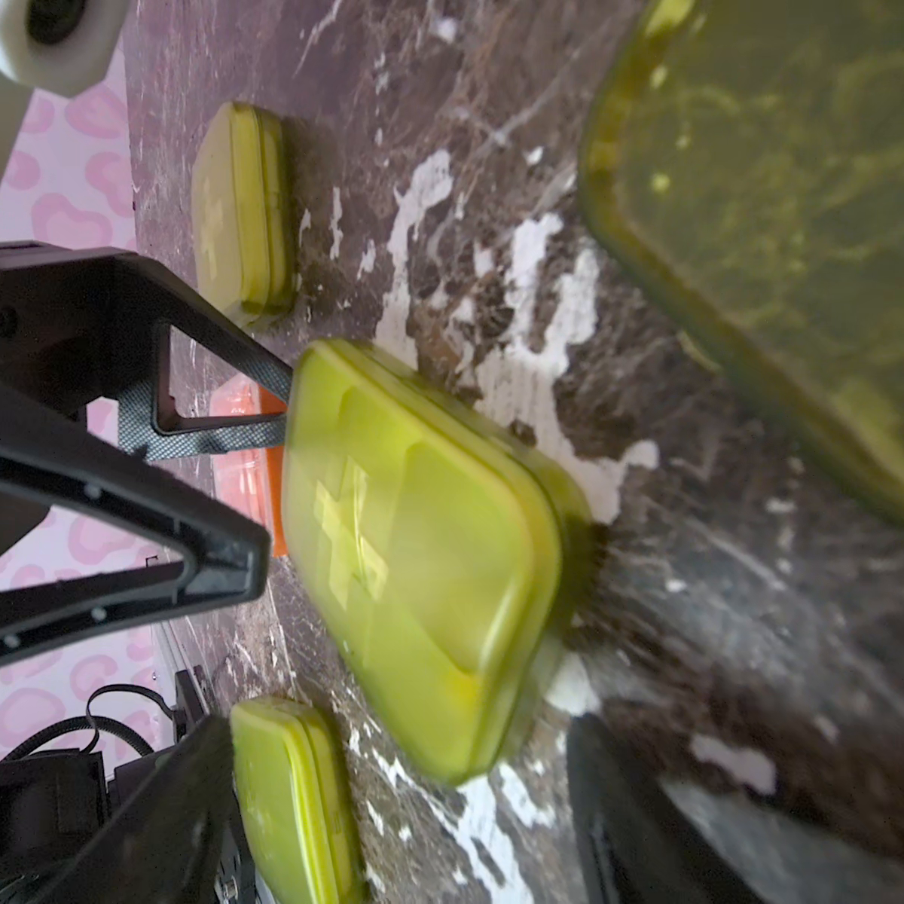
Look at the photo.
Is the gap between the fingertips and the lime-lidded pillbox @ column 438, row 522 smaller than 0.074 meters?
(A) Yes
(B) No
A
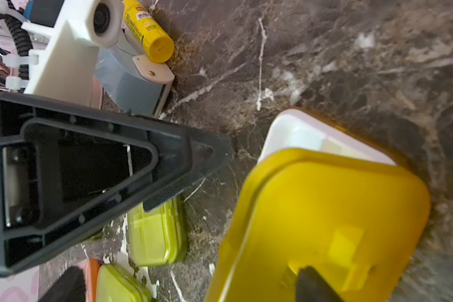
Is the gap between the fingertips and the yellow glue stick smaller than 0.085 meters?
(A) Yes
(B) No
B
